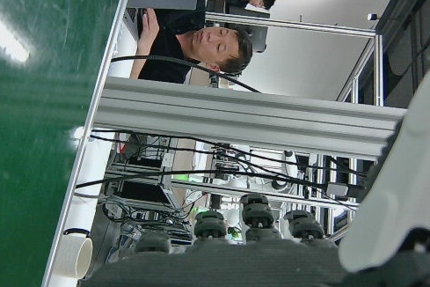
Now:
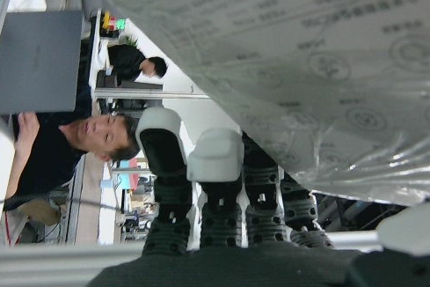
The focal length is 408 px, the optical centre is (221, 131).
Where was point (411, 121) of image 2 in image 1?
out of view
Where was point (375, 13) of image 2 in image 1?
out of view
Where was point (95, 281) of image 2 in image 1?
on the gripper
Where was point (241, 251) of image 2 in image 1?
on the gripper
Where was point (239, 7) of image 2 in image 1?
out of view
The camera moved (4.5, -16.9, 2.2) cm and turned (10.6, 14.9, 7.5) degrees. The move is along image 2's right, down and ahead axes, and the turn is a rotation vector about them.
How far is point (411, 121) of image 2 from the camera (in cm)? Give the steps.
Same point in image 1: out of view, so can't triangulate
Depth ~ 9.0 cm
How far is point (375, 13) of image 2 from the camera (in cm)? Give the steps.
Same point in image 1: out of view, so can't triangulate
Depth ~ 7.1 cm
